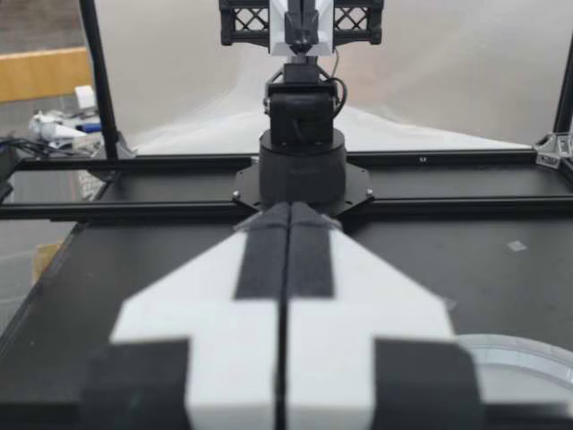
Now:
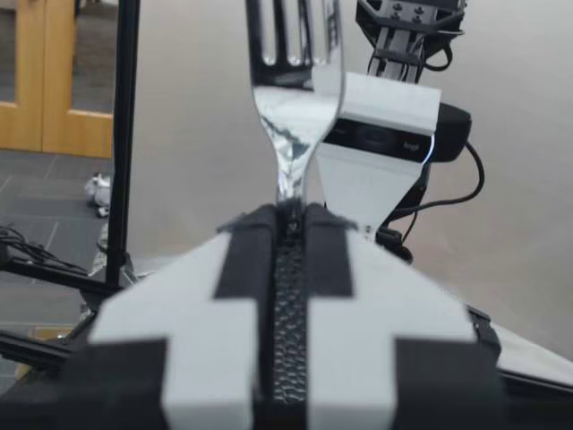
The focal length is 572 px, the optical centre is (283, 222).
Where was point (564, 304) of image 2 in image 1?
[469, 98]
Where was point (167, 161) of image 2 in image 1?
[133, 46]
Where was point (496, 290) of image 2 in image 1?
[416, 101]
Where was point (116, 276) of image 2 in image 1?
[115, 151]
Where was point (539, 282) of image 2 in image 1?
[447, 85]
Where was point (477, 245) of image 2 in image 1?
[395, 67]
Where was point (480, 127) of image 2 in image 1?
out of view
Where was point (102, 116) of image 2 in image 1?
[22, 56]
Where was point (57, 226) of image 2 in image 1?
hidden
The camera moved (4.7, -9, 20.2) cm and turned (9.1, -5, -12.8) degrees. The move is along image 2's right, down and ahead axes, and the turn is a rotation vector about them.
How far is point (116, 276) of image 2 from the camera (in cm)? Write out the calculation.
Same point in image 1: (115, 151)
Lens distortion: small
Without the rotation = (115, 151) rotated by (-9.1, 5, 12.8) degrees = (178, 213)
Disparity in y = 213 - 276 = -63 px
Pixels from centre = 213 - 222 = -9 px
Depth = (focal length × move down - pixels from centre × move ahead) / disparity = (572 × (-9) - (-9) × 20.2) / (-63) = (-5148 - (-181.8)) / (-63) = -4966.2 / (-63) = 78.8 cm
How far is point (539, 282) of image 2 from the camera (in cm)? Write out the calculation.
Same point in image 1: (447, 85)
Lens distortion: small
Without the rotation = (447, 85) rotated by (-9.1, 5, 12.8) degrees = (515, 220)
Disparity in y = 220 - 282 = -62 px
Pixels from centre = 220 - 222 = -2 px
Depth = (focal length × move down - pixels from centre × move ahead) / disparity = (572 × (-9) - (-2) × 20.2) / (-62) = (-5148 - (-40.4)) / (-62) = -5107.6 / (-62) = 82.4 cm
